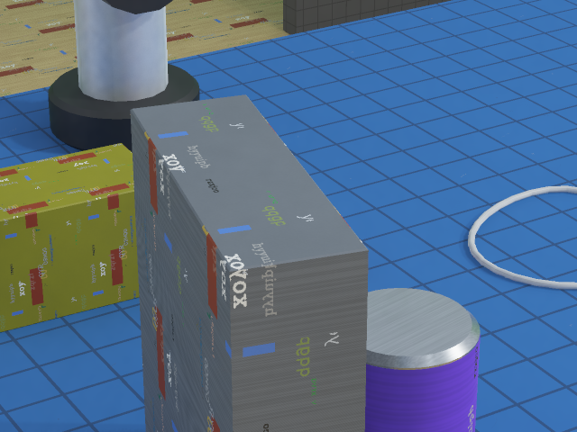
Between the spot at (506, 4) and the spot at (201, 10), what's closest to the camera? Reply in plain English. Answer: Of the spot at (506, 4) and the spot at (201, 10), the camera is closer to the spot at (506, 4).
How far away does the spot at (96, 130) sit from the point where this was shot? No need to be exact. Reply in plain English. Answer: The spot at (96, 130) has a depth from the camera of 1.3 meters.
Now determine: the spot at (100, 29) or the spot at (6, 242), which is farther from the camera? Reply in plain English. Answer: Comparing the spot at (100, 29) with the spot at (6, 242), the object at greater depth is the spot at (100, 29).
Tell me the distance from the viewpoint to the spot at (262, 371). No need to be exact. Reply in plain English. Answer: The spot at (262, 371) sits 0.7 meters from the camera.
